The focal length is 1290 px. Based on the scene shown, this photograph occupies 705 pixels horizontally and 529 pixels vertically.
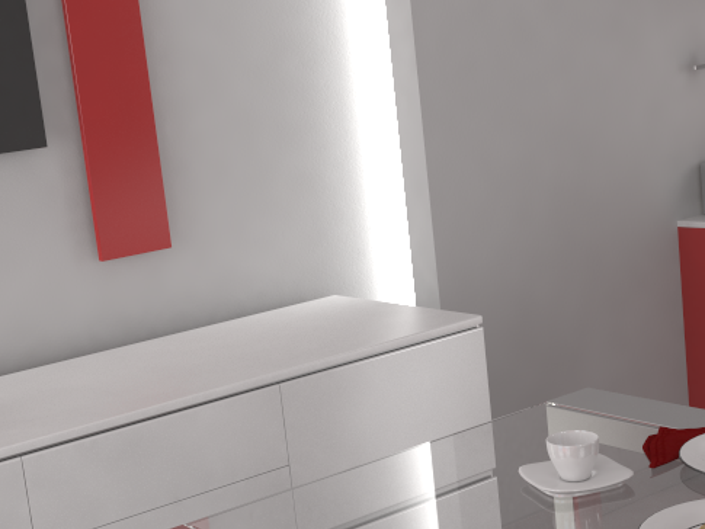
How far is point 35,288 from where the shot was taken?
10.4 feet

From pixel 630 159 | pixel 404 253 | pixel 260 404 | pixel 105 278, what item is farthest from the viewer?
pixel 630 159

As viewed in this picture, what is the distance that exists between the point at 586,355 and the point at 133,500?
6.20ft

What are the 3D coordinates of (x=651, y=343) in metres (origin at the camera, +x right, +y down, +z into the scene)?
(0.98, 0.26, 4.24)

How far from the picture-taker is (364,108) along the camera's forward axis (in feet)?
12.3

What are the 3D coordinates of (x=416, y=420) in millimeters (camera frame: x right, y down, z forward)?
(150, 368, 3036)

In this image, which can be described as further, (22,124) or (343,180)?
(343,180)

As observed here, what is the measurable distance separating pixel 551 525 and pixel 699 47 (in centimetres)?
317

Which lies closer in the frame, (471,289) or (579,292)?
(471,289)

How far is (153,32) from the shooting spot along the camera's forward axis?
3316mm

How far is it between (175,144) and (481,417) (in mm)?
1064

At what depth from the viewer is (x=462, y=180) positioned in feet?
12.2

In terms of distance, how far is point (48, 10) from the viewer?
314cm

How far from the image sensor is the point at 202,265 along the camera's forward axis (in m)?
3.45

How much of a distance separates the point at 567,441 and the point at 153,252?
6.42 ft

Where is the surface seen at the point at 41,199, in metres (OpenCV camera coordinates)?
(-0.77, -0.16, 3.16)

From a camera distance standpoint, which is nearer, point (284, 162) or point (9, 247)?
point (9, 247)

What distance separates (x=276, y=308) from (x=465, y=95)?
0.81m

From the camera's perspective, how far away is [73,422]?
8.37 feet

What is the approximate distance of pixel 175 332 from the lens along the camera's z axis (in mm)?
3408

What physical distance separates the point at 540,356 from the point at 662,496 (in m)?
2.47

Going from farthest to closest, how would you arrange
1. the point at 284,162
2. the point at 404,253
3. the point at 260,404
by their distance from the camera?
the point at 404,253
the point at 284,162
the point at 260,404

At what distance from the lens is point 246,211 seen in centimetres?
352
